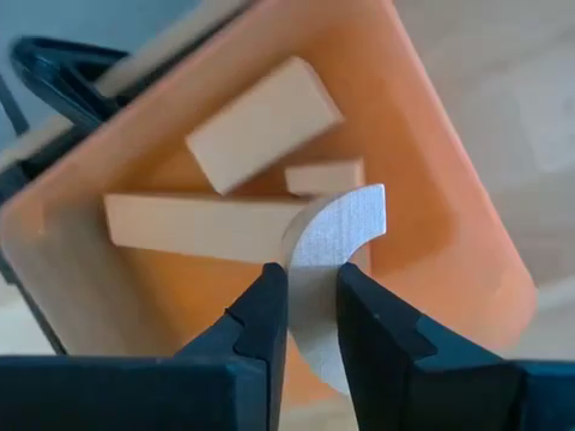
Would pulling the orange tray at <439, 180> to the left bring it closer to the centre of the photo?
Answer: Yes
Looking at this photo directly, which side of the picture is the orange tray at <439, 180> on, left or right?
Answer: Right
